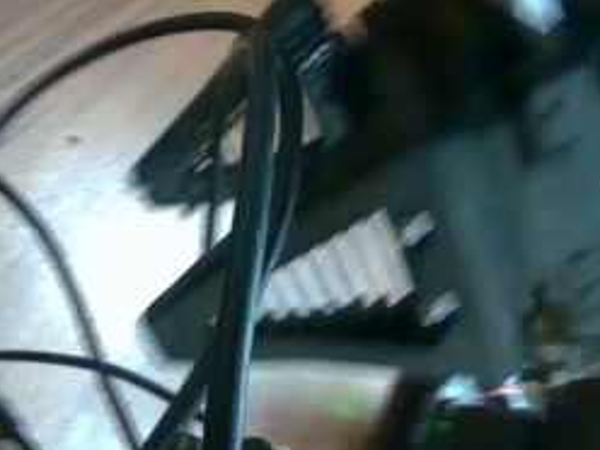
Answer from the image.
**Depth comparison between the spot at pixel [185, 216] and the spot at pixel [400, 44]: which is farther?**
spot at pixel [185, 216]

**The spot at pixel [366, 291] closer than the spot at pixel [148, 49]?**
yes

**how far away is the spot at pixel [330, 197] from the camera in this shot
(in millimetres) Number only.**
157

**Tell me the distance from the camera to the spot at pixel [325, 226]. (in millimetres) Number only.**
160

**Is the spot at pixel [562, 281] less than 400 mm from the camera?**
yes

